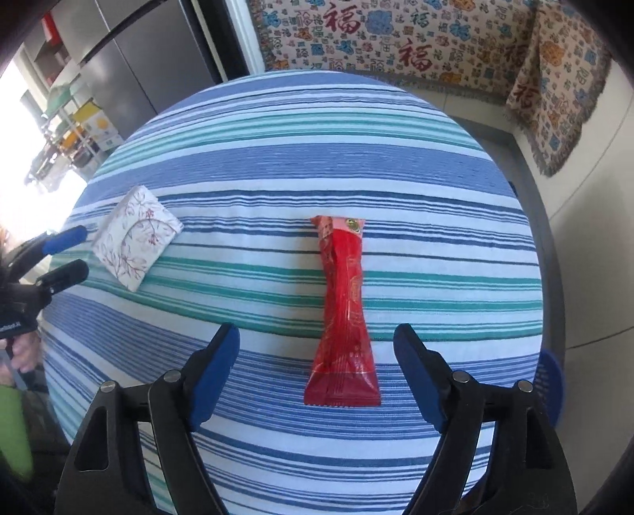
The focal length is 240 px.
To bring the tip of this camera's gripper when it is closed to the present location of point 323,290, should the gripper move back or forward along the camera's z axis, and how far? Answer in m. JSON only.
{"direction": "forward", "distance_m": 0.023}

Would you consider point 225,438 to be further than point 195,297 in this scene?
No

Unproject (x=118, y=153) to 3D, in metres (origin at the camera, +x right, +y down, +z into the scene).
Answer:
(-0.335, -0.189, 0.285)

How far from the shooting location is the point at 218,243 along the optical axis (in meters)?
0.176

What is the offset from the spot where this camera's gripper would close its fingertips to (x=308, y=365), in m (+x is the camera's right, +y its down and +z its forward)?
(-0.004, 0.024, 0.006)

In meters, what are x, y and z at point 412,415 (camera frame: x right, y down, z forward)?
(0.058, 0.089, 0.114)

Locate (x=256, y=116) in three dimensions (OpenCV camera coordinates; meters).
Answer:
(-0.068, -0.175, 0.246)

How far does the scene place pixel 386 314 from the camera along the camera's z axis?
0.141 m

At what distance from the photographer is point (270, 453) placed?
0.114 meters

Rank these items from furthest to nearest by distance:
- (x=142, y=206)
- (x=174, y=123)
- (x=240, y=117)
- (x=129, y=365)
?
(x=174, y=123) → (x=240, y=117) → (x=142, y=206) → (x=129, y=365)

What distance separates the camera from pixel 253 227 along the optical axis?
0.178 m

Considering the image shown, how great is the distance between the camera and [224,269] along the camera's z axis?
167mm

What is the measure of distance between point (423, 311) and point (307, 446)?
0.109m

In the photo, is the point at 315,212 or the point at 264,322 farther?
the point at 315,212

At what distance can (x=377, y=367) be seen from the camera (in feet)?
0.426

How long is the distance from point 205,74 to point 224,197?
2.893ft

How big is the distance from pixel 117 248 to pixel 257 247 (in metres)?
0.157

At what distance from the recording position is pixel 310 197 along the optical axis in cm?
18.3

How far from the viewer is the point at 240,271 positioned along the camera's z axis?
0.540ft

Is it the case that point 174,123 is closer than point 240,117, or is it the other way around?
point 240,117

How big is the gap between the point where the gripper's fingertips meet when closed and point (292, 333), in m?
0.021

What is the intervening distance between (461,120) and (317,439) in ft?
3.425

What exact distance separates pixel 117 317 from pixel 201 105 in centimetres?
31.8

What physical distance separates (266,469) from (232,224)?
0.177m

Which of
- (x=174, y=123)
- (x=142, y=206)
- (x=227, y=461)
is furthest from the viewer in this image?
(x=174, y=123)

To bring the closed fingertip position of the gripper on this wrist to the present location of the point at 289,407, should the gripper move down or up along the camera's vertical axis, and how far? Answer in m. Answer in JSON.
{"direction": "down", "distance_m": 0.048}

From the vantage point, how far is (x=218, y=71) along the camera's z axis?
64.8 cm
